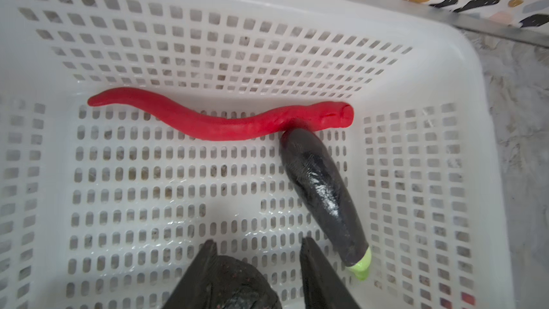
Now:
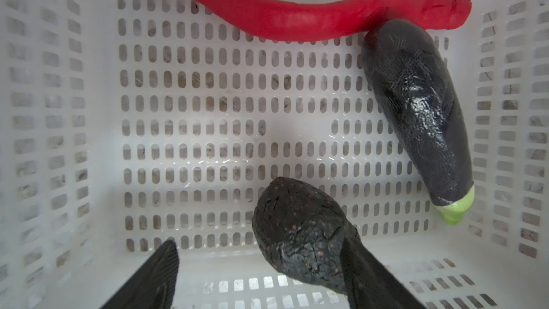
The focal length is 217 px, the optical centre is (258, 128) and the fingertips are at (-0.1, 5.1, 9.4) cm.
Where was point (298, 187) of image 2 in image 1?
[225, 267]
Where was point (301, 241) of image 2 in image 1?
out of view
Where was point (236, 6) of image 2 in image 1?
[180, 118]
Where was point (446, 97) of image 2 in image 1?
[334, 187]
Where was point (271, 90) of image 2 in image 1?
[210, 178]
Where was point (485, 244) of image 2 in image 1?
[386, 295]
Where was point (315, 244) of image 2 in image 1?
out of view
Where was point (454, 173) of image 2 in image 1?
[350, 241]
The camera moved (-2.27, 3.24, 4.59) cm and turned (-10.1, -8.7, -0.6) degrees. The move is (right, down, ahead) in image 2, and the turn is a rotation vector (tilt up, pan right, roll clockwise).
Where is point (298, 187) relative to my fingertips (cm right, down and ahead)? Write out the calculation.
Same point in image 1: (225, 267)
Lens distortion: small
Corrected for the turn = (225, 267) rotated by (10.1, 8.7, 0.6) degrees = (259, 217)
Disparity in x = 259 - 298 = -39 px
Pixels from centre = 259 - 258 = 1 px
Depth = (focal length · move right - pixels from centre · move ahead) / disparity = (217 · (-2.27) - 1 · 4.59) / (-39) = (-492.59 - 4.59) / (-39) = -497.18 / (-39) = 12.7 cm
Right of the camera ≈ 2.3 cm
Down from the camera ≈ 3.2 cm
Offset = (right, down, depth) - fingertips = (2.3, 3.2, 12.7) - (-0.1, 5.1, 9.4) = (2.4, -1.9, 3.3) cm
Between the fingers? no
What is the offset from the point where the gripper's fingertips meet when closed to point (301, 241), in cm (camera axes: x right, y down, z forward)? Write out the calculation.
Same point in image 1: out of view, so can't triangulate
Depth by eye ≈ 11.0 cm
Right of the camera ≈ 2.2 cm
Down from the camera ≈ 5.3 cm
Offset = (right, down, depth) - fingertips = (2.2, 5.3, 11.0) - (-0.1, 5.1, 9.4) = (2.3, 0.2, 1.6) cm
Between the fingers? maybe
